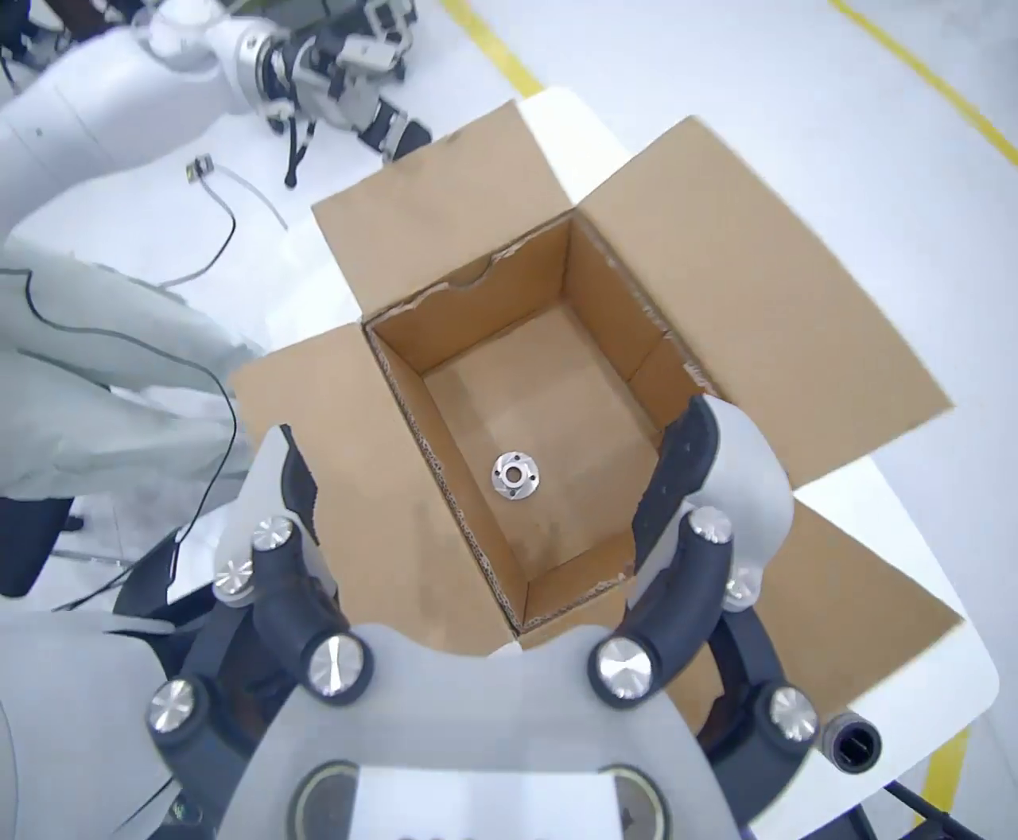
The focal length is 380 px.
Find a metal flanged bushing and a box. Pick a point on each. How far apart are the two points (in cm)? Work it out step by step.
Metal flanged bushing: at (514, 473), depth ≈ 45.1 cm
Box: at (545, 328), depth ≈ 49.5 cm
Offset in the image plane ≈ 18.7 cm
Depth offset = 49.5 - 45.1 = 4.4 cm
Distance = √(offset in the image plane² + depth offset²) = √(18.7² + 4.4²) = 19.2 cm
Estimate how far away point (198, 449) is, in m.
0.715
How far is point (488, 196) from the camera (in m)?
0.354
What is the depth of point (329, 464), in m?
0.308
